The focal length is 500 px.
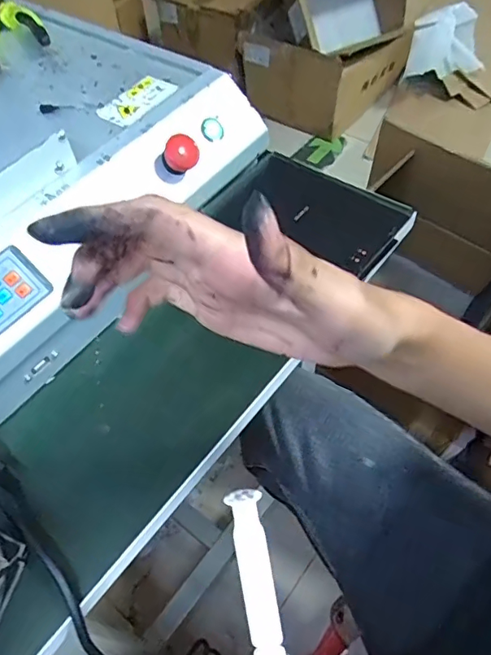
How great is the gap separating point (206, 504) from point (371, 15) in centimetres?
158.9

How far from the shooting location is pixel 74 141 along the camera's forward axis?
1.349ft

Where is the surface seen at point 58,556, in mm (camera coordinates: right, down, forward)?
(-130, 159, 338)

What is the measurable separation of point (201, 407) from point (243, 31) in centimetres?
172.2

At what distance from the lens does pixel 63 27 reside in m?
0.539

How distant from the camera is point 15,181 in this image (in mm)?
362

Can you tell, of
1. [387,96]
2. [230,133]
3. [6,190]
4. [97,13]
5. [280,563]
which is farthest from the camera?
[387,96]

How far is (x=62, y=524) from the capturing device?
0.353 metres

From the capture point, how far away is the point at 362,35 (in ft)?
5.786

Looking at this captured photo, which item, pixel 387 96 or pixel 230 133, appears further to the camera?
pixel 387 96

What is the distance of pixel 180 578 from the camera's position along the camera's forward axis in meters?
1.013

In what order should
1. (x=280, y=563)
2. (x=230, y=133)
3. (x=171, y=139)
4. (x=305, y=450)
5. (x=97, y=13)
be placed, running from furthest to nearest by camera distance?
(x=97, y=13) > (x=280, y=563) > (x=305, y=450) > (x=230, y=133) > (x=171, y=139)

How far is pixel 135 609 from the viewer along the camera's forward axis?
3.296 feet

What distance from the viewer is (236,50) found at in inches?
72.29

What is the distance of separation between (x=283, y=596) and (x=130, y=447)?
0.762 metres

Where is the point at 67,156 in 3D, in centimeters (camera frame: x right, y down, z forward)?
(-13.7, -13.1, 39.1)

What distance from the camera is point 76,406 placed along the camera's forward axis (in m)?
0.407

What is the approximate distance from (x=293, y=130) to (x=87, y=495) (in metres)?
1.752

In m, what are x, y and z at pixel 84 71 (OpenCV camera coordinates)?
(-0.153, -0.242, 0.484)

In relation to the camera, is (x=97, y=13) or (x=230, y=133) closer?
(x=230, y=133)

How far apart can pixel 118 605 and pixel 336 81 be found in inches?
62.00

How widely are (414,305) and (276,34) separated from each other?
6.626ft

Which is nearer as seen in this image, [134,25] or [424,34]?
[424,34]
